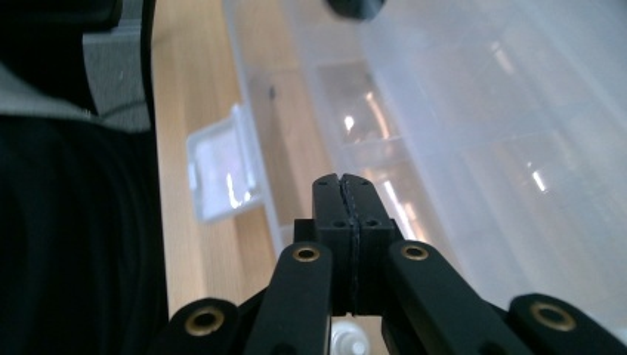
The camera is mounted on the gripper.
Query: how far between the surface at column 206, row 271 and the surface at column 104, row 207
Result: Roughly 98 mm in a straight line.
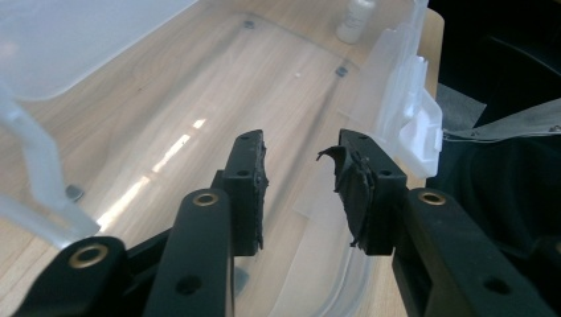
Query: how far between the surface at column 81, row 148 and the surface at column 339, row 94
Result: Roughly 235 mm in a straight line.
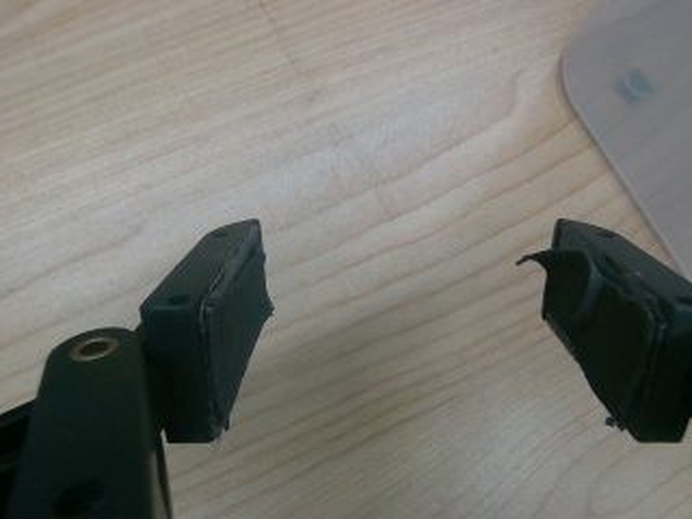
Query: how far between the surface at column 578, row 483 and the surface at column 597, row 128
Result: Roughly 113 mm in a straight line.
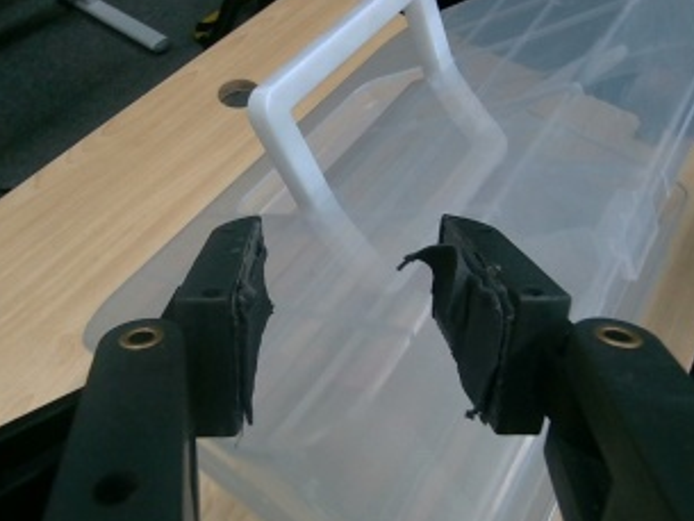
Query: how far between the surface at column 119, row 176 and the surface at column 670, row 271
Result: Roughly 535 mm in a straight line.
